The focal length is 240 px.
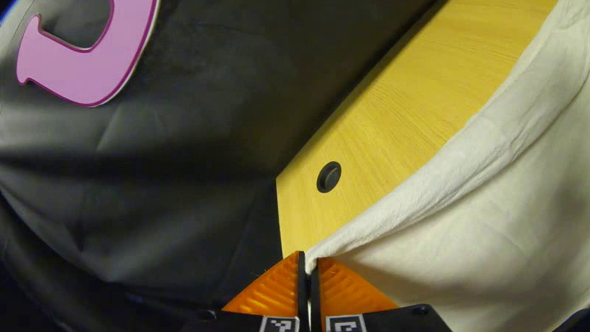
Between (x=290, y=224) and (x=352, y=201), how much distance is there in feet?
0.471

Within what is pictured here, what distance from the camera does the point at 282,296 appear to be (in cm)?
8.6

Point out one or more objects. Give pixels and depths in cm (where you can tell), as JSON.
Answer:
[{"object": "white trousers", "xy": [525, 203]}, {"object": "yellow table", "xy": [422, 94], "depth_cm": 25.5}, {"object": "black cloth wall", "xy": [209, 123], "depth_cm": 37.4}]

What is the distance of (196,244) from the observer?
20.29 inches

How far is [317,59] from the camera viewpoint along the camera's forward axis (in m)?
0.355

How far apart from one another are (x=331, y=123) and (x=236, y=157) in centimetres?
19.4

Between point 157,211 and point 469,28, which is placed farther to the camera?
point 157,211

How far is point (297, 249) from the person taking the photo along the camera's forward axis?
1.126 ft

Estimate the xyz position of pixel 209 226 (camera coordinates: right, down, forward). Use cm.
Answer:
(-20.3, 16.4, 51.2)

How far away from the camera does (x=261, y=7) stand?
26.7 cm

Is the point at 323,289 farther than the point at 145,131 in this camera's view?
No

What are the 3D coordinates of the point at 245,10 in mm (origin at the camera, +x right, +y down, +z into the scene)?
(-78, -251, 263)

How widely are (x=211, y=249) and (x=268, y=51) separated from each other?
516mm

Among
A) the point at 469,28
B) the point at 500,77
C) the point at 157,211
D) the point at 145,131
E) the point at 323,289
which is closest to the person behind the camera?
the point at 323,289

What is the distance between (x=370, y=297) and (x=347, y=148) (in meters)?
0.294

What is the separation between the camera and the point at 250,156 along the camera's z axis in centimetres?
45.3

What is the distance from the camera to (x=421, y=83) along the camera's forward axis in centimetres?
26.5

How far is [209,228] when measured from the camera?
0.515m
